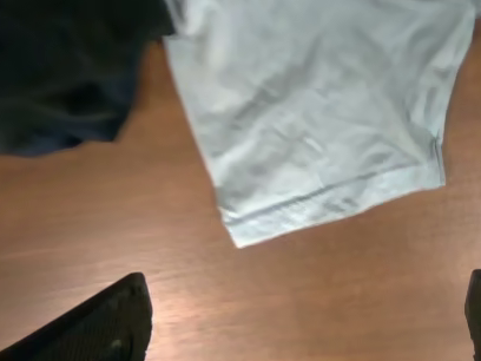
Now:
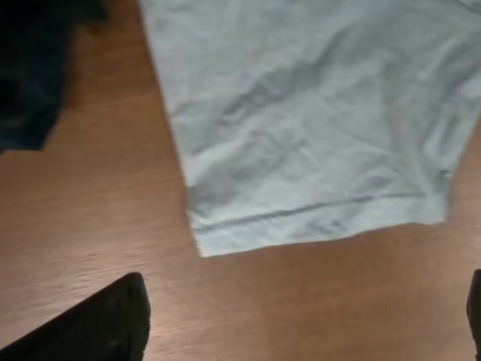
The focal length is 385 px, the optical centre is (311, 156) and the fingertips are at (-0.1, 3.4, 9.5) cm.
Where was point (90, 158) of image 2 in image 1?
[150, 152]
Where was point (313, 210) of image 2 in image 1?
[325, 192]
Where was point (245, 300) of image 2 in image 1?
[276, 283]
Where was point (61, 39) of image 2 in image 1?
[136, 52]
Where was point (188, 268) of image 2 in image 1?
[227, 253]
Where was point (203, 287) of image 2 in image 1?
[239, 270]
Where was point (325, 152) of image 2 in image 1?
[326, 139]
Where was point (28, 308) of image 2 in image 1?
[92, 284]
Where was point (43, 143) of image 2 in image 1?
[115, 137]
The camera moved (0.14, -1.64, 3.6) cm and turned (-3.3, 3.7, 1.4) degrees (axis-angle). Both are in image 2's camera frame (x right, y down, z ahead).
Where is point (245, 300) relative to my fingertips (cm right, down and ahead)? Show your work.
In image 1: (276, 283)
Lens distortion: small
With the camera's turn undone = (276, 283) rotated by (3.3, -3.7, -1.4) degrees = (254, 261)
Shift in y = 261 - 300 = -39 px
Pixels from centre = 261 - 156 = 105 px
Depth = (focal length * move down - pixels from centre * move ahead) / shift = (385 * (-1.64) - 105 * 3.6) / (-39) = (-631.4 - 378) / (-39) = -1009.4 / (-39) = 25.9 cm
Right of the camera = (x - centre x) * depth / focal length = (245 - 311) * 25.9 / 385 = -4.4 cm
Down from the camera = (y - centre y) * depth / focal length = (300 - 156) * 25.9 / 385 = 9.7 cm
From the fingertips = (right, down, depth) - fingertips = (-4.4, 9.7, 25.9) - (-0.1, 3.4, 9.5) = (-4.3, 6.3, 16.4) cm
Between the fingers? no
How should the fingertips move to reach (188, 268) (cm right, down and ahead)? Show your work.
In image 1: (227, 253)
Lens distortion: small
With the camera's turn undone = (227, 253) rotated by (3.3, -3.7, -1.4) degrees = (204, 233)
Shift in y = 233 - 268 = -35 px
Pixels from centre = 233 - 156 = 77 px
Depth = (focal length * move down - pixels from centre * move ahead) / shift = (385 * (-1.64) - 77 * 3.6) / (-35) = (-631.4 - 277.2) / (-35) = -908.6 / (-35) = 26.0 cm
Right of the camera = (x - centre x) * depth / focal length = (188 - 311) * 26.0 / 385 = -8.3 cm
Down from the camera = (y - centre y) * depth / focal length = (268 - 156) * 26.0 / 385 = 7.6 cm
From the fingertips = (right, down, depth) - fingertips = (-8.3, 7.6, 26.0) - (-0.1, 3.4, 9.5) = (-8.2, 4.2, 16.5) cm
Between the fingers? no
